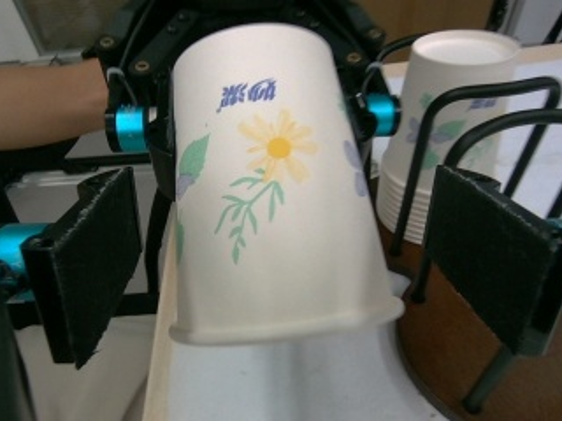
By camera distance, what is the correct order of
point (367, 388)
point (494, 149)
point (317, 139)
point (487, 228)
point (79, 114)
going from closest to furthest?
point (487, 228) → point (317, 139) → point (367, 388) → point (494, 149) → point (79, 114)

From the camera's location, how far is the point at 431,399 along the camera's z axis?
0.205m

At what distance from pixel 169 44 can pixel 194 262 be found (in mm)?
95

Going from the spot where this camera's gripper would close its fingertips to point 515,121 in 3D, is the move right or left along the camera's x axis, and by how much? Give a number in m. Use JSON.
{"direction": "right", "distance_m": 0.101}

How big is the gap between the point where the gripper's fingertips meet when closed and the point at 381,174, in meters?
0.178

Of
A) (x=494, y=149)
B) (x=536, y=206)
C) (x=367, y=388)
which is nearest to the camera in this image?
(x=367, y=388)

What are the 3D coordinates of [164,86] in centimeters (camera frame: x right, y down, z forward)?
(-4.0, -4.3, 12.8)

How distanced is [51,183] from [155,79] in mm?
1917

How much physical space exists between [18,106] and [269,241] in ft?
1.217

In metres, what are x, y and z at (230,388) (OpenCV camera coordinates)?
(-0.029, 0.103, 0.218)

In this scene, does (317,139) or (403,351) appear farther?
(403,351)

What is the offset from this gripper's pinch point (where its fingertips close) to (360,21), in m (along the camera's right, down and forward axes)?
(0.034, -0.088, 0.055)

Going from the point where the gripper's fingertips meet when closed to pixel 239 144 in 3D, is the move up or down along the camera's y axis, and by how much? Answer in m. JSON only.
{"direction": "up", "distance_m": 0.023}

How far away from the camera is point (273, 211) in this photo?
0.295 ft

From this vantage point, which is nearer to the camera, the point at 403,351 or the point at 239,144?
the point at 239,144

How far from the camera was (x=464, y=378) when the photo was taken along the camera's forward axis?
207 mm

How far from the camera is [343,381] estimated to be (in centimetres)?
21.8

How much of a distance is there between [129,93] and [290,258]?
92 mm

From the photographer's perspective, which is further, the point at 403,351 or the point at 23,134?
the point at 23,134

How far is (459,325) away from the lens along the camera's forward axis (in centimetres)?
22.9

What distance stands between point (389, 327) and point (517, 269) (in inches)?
7.29

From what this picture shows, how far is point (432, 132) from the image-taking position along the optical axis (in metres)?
0.224

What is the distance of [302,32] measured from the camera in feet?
0.358

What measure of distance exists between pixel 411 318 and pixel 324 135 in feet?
0.566

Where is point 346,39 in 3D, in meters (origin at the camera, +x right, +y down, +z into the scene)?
(0.028, -0.075, 0.168)

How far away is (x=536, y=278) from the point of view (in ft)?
0.214

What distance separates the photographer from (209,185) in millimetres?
95
